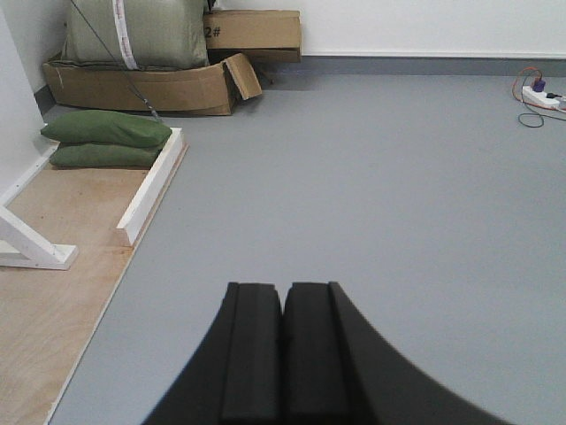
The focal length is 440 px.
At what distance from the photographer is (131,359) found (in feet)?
3.645

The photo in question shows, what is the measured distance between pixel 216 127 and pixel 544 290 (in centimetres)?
146.9

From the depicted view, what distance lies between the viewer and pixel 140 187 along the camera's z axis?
5.057 ft

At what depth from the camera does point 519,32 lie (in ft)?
7.806

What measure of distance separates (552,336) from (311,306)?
1.269 meters

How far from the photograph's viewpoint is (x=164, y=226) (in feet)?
4.984

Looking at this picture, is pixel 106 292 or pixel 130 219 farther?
pixel 130 219

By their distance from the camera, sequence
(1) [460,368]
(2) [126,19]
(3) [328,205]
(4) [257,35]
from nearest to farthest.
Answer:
(1) [460,368], (3) [328,205], (2) [126,19], (4) [257,35]

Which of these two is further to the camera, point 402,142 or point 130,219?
point 402,142

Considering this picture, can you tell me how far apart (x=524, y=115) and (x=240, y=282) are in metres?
1.694

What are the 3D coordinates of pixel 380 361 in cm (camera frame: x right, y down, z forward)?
(2.2, 3.7, 9.9)

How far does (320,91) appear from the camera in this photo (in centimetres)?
238.9

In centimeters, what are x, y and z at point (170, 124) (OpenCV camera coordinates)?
(-54.4, -35.8, 211.8)

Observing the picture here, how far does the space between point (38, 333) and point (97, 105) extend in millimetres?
1358

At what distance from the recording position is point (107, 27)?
1.928m

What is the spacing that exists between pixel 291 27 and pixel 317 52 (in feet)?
1.171

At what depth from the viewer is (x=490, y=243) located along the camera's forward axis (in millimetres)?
1430

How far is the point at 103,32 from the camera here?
1933 mm

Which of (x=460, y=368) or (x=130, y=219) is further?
(x=130, y=219)

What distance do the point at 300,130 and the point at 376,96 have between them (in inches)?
21.56

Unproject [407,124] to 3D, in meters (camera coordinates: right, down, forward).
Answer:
(0.584, -0.350, 2.076)

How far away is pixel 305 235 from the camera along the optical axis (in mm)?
1471

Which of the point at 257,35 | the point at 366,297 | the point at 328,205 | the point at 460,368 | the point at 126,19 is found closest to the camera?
the point at 460,368
